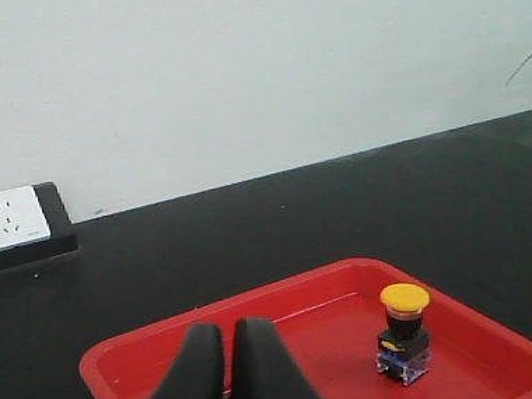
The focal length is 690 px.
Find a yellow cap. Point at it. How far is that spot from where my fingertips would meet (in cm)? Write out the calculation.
Where the fingertips would meet: pixel (231, 367), depth ≈ 12.0 cm
Yellow cap: pixel (401, 296), depth ≈ 56.1 cm
Ahead = object depth - fingertip depth = 56.1 - 12.0 = 44.1 cm
Right of the fingertips ≈ 13.8 cm
Down from the fingertips ≈ 5.2 cm
Total distance = √(ahead² + right² + down²) = √(44.1² + 13.8² + 5.2²) = 46.5 cm
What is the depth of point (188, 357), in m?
0.101
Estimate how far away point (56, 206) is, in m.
0.896
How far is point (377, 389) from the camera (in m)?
0.572
